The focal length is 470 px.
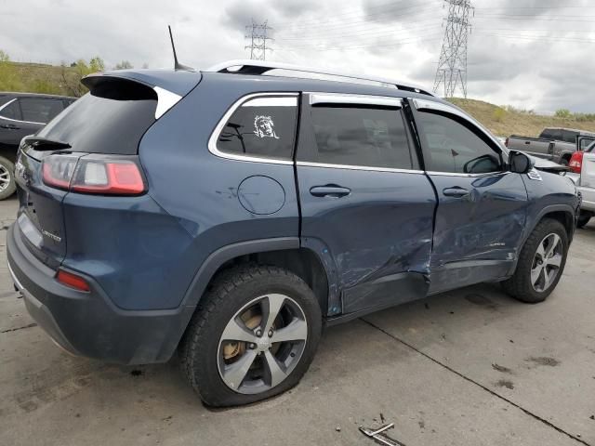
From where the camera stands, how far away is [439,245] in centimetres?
319

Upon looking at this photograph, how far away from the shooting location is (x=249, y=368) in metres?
2.53

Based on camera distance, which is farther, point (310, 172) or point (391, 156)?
point (391, 156)

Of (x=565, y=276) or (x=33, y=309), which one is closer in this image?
(x=33, y=309)

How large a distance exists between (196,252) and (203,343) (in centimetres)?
47

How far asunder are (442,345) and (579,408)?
3.01 feet

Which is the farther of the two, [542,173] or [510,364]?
[542,173]

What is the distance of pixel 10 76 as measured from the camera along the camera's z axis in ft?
152

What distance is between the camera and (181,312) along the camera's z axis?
2186 mm

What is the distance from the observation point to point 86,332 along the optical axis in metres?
2.08

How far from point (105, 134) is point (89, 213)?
41 cm

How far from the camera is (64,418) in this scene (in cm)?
235

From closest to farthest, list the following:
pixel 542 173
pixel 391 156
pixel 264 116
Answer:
pixel 264 116 < pixel 391 156 < pixel 542 173

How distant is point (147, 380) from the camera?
108 inches

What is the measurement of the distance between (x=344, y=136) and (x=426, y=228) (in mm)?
848

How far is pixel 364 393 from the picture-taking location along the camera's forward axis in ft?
8.91

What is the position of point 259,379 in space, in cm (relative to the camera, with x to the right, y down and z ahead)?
(-21, 87, 259)

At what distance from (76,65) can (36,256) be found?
64.2 meters

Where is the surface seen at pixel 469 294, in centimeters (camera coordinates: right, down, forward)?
(163, 68, 445)

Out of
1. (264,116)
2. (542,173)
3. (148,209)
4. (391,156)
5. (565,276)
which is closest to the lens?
(148,209)

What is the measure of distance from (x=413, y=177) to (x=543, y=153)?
1233 cm

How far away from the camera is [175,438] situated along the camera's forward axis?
7.44ft

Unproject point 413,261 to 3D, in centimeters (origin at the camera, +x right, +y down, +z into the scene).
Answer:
(76, 25, 306)
